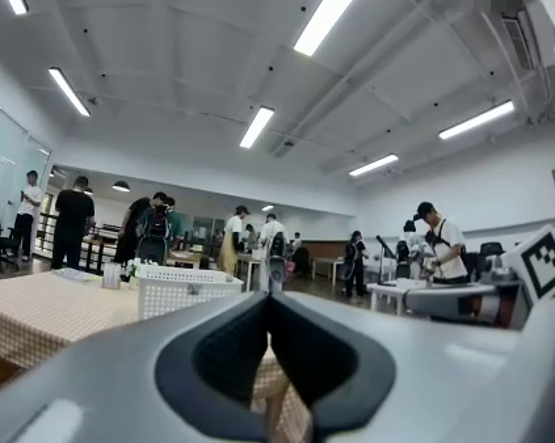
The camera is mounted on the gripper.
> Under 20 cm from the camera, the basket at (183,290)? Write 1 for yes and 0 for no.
0
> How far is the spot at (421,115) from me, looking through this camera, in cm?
265.2 cm
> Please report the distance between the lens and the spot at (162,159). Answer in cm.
354.7 cm
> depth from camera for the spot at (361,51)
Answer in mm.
1817 mm
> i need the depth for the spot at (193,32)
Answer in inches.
66.7 in
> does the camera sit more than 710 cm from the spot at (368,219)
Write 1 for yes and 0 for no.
0
